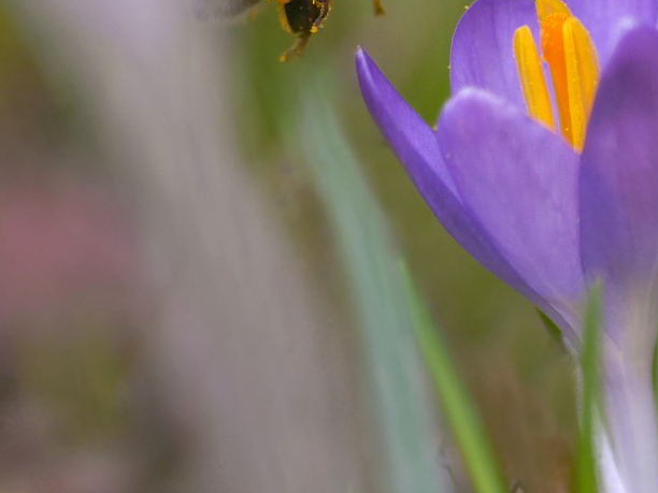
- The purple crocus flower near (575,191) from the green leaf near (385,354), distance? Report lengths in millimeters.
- Just about 22 millimeters.
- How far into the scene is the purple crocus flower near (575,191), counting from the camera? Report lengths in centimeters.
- 9.1 centimeters, roughly.
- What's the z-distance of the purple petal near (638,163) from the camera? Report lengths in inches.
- Roughly 3.5 inches.
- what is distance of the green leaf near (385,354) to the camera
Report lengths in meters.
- The camera is 0.107 meters from the green leaf near (385,354).
